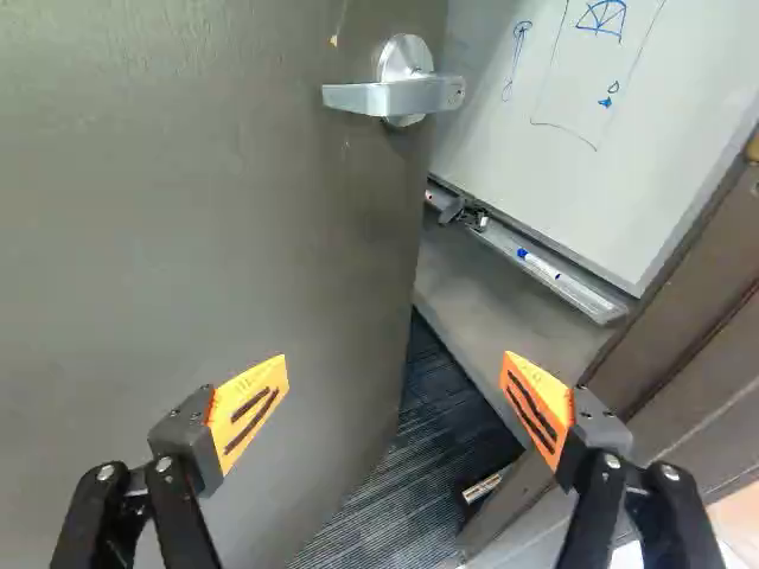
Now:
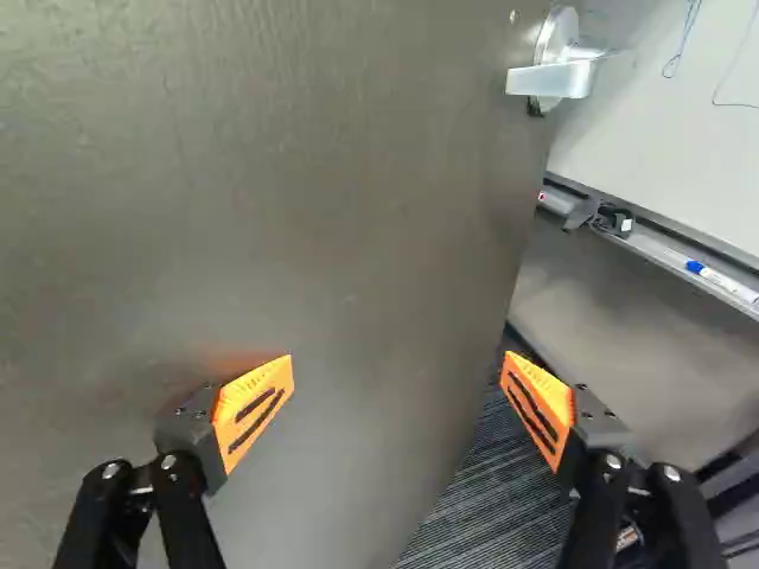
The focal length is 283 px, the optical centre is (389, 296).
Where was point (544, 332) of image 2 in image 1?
[446, 318]
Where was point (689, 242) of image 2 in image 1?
[522, 234]
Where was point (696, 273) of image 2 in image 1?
[522, 258]
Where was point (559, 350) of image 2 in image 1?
[455, 333]
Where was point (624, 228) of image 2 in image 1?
[482, 223]
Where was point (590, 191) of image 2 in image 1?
[458, 191]
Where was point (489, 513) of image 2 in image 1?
[382, 476]
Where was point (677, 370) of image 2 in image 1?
[532, 342]
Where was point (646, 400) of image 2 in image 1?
hidden
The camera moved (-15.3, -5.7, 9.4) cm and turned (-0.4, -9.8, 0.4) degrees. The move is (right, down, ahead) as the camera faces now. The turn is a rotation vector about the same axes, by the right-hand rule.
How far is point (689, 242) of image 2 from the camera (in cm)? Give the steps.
Match in image 1: (522, 234)
Lens distortion: too large to triangulate
Estimated depth: about 55.3 cm
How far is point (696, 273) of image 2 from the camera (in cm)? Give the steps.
Match in image 1: (522, 258)
Lens distortion: too large to triangulate
Estimated depth: about 52.4 cm
